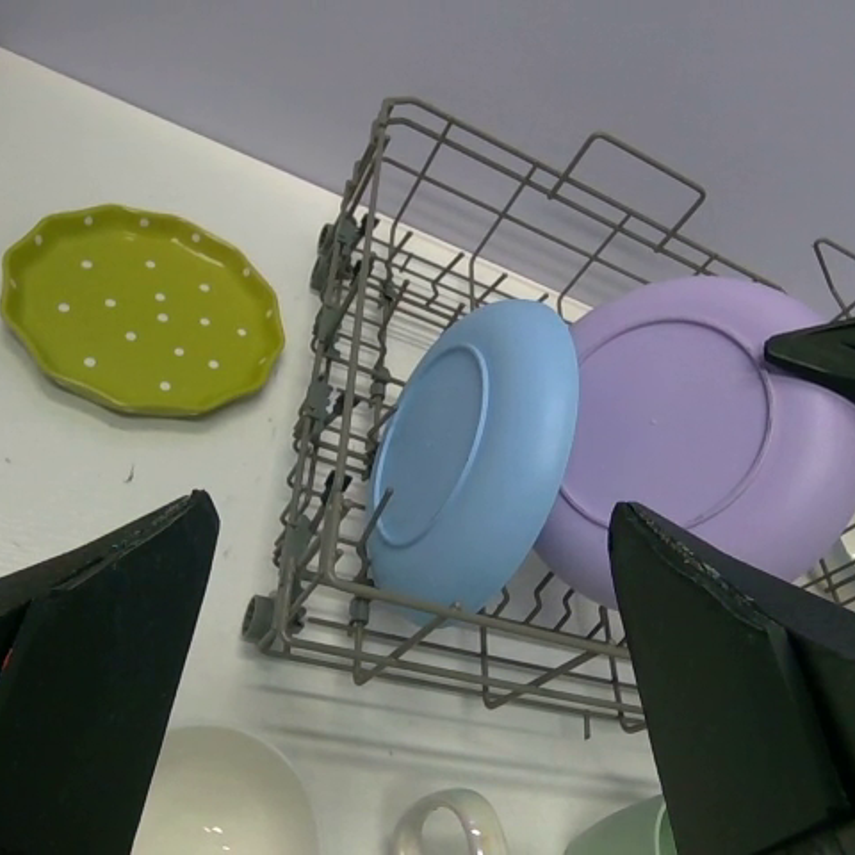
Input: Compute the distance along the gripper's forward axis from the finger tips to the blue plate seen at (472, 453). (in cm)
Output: Along the tool axis, the blue plate seen at (472, 453) sits beyond the tool tip by 13.2 cm.
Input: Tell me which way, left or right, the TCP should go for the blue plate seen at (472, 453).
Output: Relative to my fingers, the blue plate seen at (472, 453) is on my right.
